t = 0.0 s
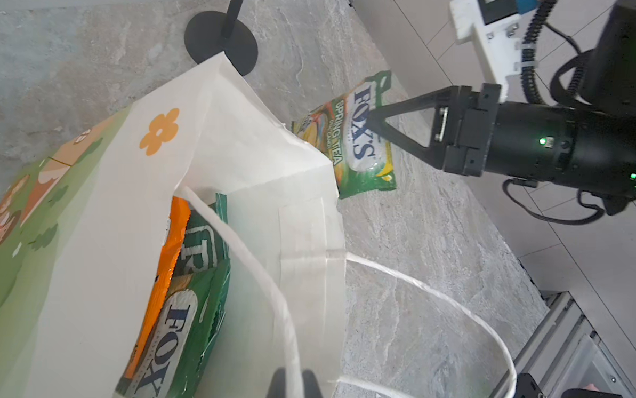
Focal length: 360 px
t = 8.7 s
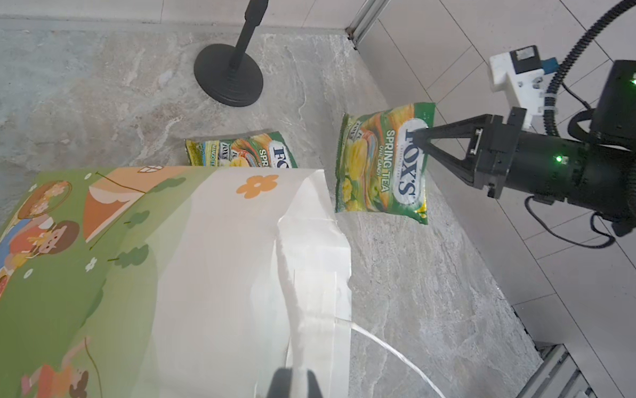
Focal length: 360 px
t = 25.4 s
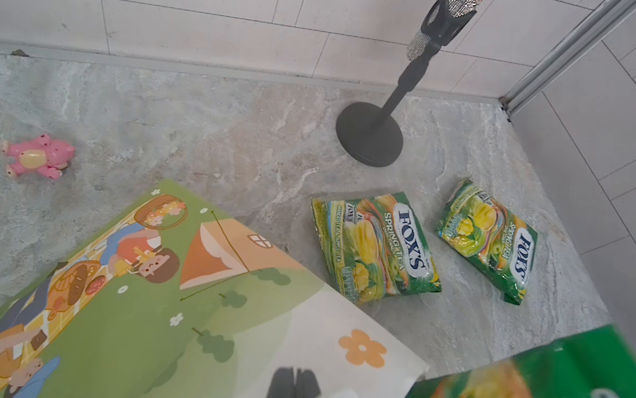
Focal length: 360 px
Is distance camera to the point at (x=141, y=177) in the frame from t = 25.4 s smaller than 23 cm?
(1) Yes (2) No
(2)
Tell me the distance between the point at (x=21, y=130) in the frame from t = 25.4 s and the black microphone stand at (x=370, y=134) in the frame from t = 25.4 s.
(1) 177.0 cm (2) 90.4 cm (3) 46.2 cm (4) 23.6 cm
(3)
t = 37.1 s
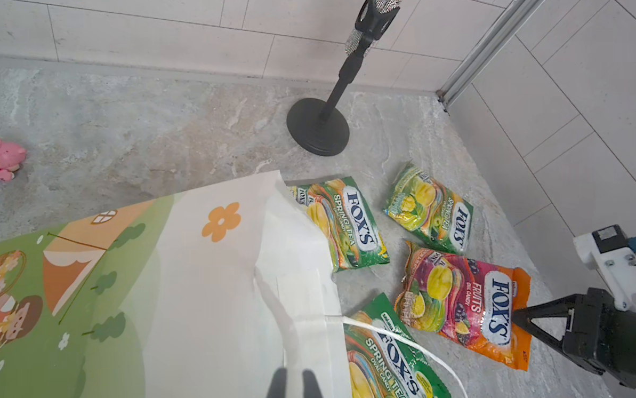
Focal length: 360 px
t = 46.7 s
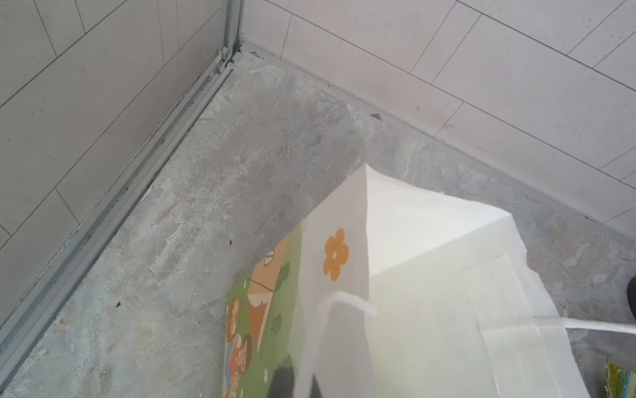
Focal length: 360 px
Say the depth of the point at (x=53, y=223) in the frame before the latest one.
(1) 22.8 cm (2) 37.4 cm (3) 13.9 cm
(2)
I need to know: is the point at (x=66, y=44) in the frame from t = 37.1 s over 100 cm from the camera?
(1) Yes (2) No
(2)
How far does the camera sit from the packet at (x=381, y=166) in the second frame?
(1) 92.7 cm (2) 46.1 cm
(2)
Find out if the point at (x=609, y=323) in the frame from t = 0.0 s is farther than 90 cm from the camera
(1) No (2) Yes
(1)
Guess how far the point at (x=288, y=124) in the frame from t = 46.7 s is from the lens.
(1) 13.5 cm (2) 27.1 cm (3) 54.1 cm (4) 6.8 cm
(3)
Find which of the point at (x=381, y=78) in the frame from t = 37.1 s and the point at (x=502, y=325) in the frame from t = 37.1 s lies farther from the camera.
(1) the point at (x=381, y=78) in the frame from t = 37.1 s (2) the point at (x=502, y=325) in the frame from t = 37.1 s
(1)
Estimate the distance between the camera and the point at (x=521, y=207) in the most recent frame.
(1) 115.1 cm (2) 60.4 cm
(2)
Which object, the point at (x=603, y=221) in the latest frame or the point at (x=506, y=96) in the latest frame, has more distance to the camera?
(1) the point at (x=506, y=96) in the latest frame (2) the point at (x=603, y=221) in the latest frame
(2)
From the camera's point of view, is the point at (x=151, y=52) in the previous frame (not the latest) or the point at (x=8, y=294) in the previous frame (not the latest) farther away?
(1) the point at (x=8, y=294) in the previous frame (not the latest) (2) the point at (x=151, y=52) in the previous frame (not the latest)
(2)
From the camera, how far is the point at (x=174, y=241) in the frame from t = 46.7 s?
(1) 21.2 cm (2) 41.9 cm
(2)
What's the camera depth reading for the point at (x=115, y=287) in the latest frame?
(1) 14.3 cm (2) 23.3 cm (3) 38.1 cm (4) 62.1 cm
(3)
